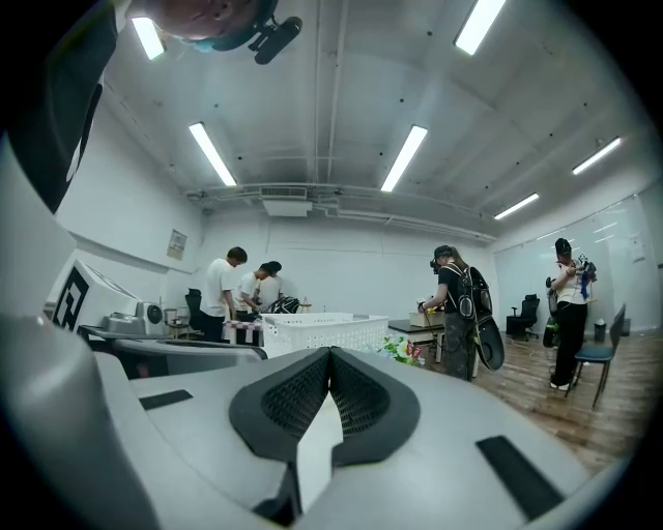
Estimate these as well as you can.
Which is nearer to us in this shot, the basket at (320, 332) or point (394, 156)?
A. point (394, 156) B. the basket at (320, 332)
B
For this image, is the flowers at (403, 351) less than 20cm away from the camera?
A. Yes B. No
B
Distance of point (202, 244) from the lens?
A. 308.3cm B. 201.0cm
A
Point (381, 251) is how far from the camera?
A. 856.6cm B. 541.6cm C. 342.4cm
C
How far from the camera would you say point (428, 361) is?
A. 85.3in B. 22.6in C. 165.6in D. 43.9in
A
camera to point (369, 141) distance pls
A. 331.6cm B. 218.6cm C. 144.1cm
B
